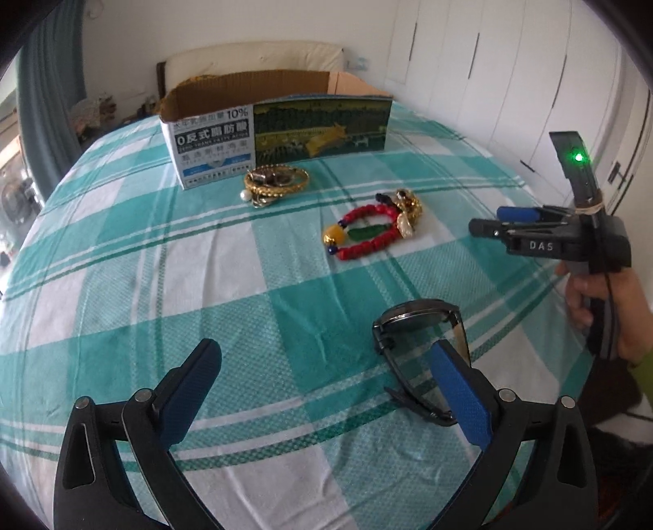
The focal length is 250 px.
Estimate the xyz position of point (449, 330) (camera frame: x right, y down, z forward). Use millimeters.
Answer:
(85, 41, 153)

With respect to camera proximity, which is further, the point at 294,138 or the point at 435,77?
the point at 435,77

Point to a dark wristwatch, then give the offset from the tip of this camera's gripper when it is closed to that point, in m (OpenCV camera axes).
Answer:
(424, 354), offset (0.062, 0.018, 0.011)

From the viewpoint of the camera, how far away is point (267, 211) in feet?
0.710

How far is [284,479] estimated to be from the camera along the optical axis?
0.297ft

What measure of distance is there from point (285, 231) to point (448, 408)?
0.570ft

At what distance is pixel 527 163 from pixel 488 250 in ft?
6.105

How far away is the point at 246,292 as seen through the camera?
161 millimetres

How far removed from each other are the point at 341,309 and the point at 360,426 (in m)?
0.074

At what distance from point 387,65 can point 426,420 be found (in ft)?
10.582

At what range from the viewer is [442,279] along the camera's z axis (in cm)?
18.2

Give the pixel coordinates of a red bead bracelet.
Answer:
[369, 234]

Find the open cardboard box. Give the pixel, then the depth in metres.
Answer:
[277,126], 0.233 metres

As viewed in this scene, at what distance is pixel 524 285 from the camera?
0.608 feet

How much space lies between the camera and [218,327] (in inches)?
5.57

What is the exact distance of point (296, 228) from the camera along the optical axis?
0.672 feet

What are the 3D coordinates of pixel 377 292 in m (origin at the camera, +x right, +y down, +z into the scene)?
(0.036, 0.015, 0.170)

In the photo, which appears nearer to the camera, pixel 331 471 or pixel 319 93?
pixel 331 471

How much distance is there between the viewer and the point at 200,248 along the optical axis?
182 millimetres

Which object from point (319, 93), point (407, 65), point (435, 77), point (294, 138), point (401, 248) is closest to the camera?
point (401, 248)
